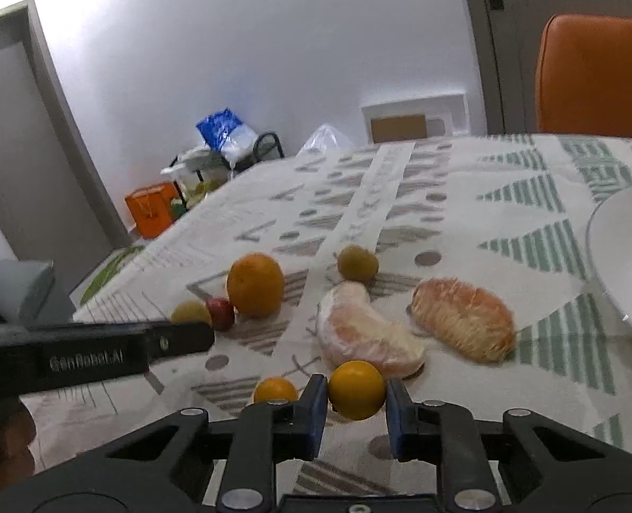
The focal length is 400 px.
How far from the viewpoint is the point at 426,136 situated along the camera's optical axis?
160.8 cm

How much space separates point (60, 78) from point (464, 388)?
292.1cm

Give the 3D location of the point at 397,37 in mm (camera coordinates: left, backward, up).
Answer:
(-314, -1451, 921)

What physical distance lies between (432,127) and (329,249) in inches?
58.06

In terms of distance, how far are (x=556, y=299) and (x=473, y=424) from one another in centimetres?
15.7

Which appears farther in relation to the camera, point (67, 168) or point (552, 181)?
point (67, 168)

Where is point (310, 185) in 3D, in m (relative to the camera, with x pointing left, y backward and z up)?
(0.007, -0.455, 0.082)

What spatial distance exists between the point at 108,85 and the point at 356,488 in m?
2.746

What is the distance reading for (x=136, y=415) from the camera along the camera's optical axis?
22.6 cm

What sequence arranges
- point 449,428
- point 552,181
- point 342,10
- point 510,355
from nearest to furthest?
point 449,428
point 510,355
point 552,181
point 342,10

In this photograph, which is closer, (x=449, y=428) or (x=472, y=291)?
(x=449, y=428)

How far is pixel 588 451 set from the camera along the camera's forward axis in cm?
5.9

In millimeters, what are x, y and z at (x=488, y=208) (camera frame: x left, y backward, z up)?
(-139, -299, 41)

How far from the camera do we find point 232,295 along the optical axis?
10.66 inches

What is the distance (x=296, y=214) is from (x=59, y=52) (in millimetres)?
2739

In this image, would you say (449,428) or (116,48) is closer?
(449,428)

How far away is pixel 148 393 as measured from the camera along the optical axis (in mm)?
243

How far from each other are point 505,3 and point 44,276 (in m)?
2.070

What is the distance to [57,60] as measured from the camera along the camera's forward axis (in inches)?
78.94

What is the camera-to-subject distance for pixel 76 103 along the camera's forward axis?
2.214m

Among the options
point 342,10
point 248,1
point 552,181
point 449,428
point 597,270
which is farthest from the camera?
point 248,1

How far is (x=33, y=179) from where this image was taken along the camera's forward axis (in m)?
2.078

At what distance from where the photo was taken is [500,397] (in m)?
0.163
